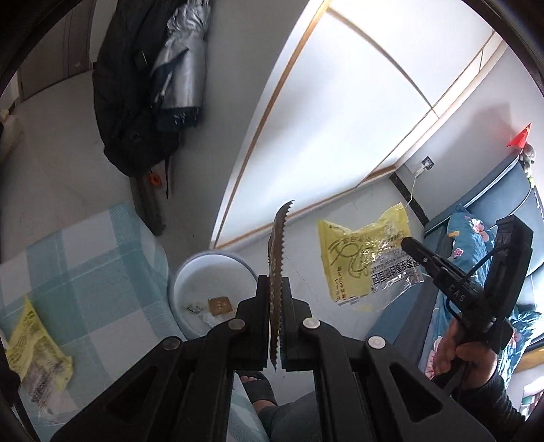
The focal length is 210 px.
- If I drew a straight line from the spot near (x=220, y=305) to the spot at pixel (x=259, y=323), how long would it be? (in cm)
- ~52.3 centimetres
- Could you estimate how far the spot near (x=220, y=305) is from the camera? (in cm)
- ~55.0 centimetres
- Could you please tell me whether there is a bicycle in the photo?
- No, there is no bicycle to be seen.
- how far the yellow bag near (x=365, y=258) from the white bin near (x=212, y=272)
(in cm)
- ~40.9 centimetres
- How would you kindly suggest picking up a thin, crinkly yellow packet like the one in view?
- Pinch it gently by one edge.
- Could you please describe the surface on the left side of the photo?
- It is a flat, plain surface with a bluish-grey colour.
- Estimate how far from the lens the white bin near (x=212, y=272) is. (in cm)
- ~51.1 centimetres
